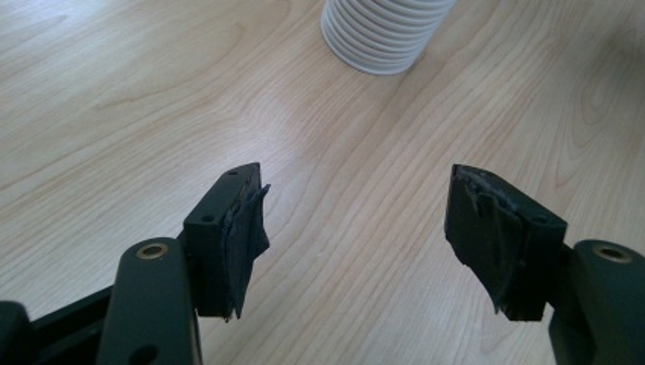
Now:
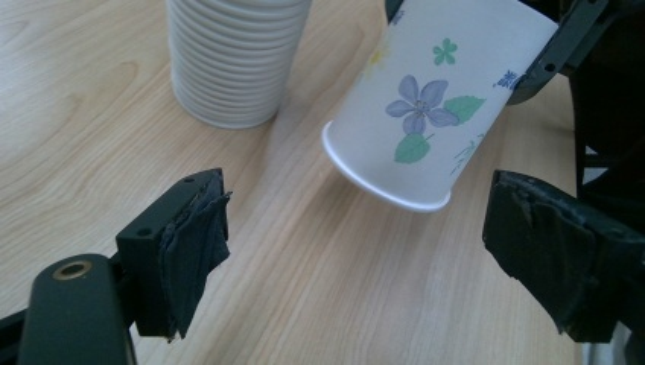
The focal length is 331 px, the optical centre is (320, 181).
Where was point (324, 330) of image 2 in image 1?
[447, 275]
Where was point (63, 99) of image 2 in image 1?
[230, 26]
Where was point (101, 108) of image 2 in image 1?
[260, 38]
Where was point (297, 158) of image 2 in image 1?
[430, 112]
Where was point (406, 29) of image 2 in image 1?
moved
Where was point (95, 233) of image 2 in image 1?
[256, 147]
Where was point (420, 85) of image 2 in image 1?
moved
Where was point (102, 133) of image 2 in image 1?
[262, 60]
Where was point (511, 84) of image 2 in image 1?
moved
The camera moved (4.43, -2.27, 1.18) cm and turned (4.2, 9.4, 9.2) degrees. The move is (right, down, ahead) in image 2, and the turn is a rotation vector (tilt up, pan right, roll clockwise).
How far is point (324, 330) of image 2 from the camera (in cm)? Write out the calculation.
In image 1: (447, 275)
Lens distortion: small
With the camera's turn undone = (447, 275) rotated by (-4.2, -9.4, -9.2) degrees = (405, 279)
Parallax in x = 405 − 324 = 81 px
Pixels from centre = 405 − 320 = 85 px
Depth = (focal length × move right − pixels from centre × move ahead) / parallax = (331 × 4.43 − 85 × 1.18) / 81 = (1466.33 − 100.3) / 81 = 1366.03 / 81 = 16.9 cm
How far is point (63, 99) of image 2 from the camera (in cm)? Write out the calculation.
In image 1: (230, 26)
Lens distortion: small
With the camera's turn undone = (230, 26) rotated by (-4.2, -9.4, -9.2) degrees = (149, 67)
Parallax in x = 149 − 63 = 86 px
Pixels from centre = 149 − 320 = -171 px
Depth = (focal length × move right − pixels from centre × move ahead) / parallax = (331 × 4.43 − (-171) × 1.18) / 86 = (1466.33 − (-201.78)) / 86 = 1668.11 / 86 = 19.4 cm
